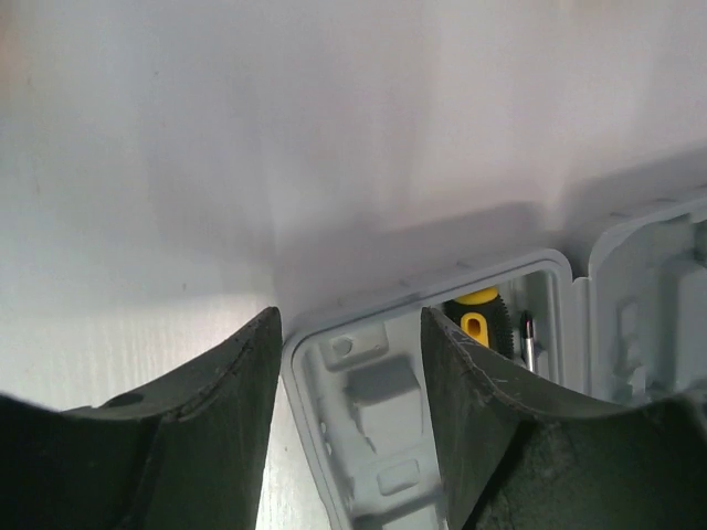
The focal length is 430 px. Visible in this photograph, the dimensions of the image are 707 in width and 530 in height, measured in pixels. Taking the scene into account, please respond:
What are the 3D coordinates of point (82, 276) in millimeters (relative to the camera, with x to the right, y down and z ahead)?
(-94, 4, 146)

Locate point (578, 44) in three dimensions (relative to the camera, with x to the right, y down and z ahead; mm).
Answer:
(89, -89, 171)

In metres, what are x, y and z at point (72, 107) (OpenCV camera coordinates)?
(-0.088, -0.049, 0.132)

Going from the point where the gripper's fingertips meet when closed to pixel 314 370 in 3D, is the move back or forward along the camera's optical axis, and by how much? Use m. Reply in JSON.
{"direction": "forward", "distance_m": 0.026}

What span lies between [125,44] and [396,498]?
0.215 m

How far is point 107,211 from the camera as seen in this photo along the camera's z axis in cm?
14.3

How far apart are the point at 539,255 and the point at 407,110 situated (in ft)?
0.250

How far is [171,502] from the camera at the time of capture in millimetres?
66

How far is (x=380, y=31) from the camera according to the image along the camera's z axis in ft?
0.491

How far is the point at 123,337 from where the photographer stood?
0.512ft

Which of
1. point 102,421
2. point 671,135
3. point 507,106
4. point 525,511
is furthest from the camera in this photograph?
point 671,135

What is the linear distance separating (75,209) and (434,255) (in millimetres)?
132

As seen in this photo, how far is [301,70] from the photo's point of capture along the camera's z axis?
5.76 inches

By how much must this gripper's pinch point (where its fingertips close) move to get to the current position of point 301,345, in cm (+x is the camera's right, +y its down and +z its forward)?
(-1.7, 0.9, 0.2)

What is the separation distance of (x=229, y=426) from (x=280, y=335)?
5.8 centimetres

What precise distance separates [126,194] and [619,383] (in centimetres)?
24.7

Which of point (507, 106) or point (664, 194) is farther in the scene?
point (664, 194)

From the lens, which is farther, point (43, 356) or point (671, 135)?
point (671, 135)

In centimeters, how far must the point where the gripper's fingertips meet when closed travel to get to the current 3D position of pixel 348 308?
1.4

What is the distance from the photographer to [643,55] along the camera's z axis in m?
0.180

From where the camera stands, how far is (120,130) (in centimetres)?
13.7

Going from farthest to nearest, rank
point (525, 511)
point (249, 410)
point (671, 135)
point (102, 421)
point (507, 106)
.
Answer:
point (671, 135) → point (507, 106) → point (249, 410) → point (525, 511) → point (102, 421)

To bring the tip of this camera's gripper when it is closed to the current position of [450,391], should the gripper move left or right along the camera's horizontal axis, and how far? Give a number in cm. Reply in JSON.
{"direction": "right", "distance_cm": 2.5}

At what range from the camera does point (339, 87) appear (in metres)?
0.151

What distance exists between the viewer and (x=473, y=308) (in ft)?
0.553

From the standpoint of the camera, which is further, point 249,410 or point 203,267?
point 203,267

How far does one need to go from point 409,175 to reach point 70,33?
0.118 m
